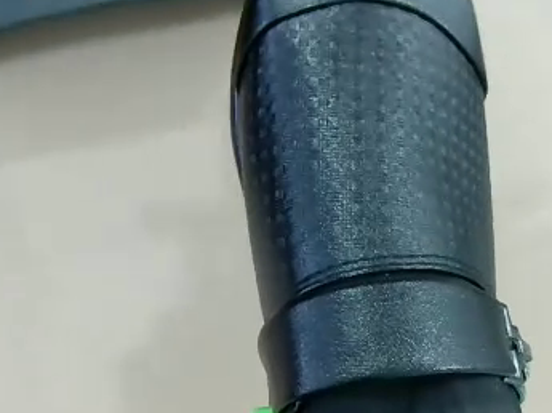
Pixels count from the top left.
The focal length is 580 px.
Is the spot at pixel (135, 84) nearer the camera than the spot at pixel (421, 165), or is it the reverse?
=> spot at pixel (421, 165)
Is the spot at pixel (183, 260) nearer the camera than the spot at pixel (256, 28), or is it the reverse?
=> spot at pixel (256, 28)
Is the spot at pixel (80, 196) nearer the camera than the spot at pixel (386, 149), or is it the reverse?
=> spot at pixel (386, 149)
Say the depth of the spot at pixel (72, 132). Use millimeters.
=> 359
How much distance lies between the spot at pixel (421, 165) and the spot at pixel (72, 132), point to point? Use millimeters.
=> 283
